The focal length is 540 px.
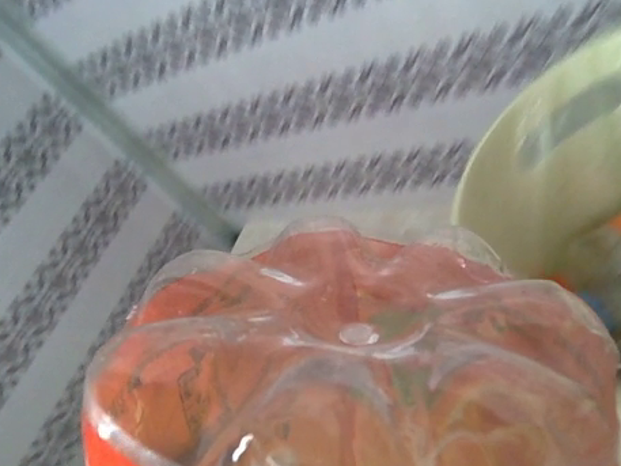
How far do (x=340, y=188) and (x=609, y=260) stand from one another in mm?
490

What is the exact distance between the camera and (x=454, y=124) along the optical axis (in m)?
0.633

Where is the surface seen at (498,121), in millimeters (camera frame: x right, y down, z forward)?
(119, -70, 337)

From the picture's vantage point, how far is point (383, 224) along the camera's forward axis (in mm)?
793

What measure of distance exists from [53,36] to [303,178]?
1.297 ft

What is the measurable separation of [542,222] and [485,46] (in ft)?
0.794

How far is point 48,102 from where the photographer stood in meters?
0.816

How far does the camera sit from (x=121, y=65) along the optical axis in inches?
30.67

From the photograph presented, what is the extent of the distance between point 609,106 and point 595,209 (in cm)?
8.1

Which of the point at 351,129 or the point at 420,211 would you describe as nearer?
the point at 351,129

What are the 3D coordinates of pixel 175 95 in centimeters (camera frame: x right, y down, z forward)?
(-18.9, -19.3, 78.8)

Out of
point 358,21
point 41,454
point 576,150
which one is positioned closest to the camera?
point 576,150

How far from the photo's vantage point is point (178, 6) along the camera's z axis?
0.655m

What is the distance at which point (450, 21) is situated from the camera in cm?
53.4

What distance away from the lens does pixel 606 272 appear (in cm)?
35.7

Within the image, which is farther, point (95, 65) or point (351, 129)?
point (95, 65)

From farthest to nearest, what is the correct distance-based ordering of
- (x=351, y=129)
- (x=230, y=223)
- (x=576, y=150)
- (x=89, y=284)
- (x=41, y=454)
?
(x=230, y=223) → (x=89, y=284) → (x=41, y=454) → (x=351, y=129) → (x=576, y=150)

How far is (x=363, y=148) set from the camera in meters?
0.727

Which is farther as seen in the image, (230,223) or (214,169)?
(230,223)

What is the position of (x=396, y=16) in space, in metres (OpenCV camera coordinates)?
(0.088, -0.219, 0.554)

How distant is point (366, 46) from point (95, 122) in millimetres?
475

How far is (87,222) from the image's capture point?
2.785ft

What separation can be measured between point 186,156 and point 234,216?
0.502 ft
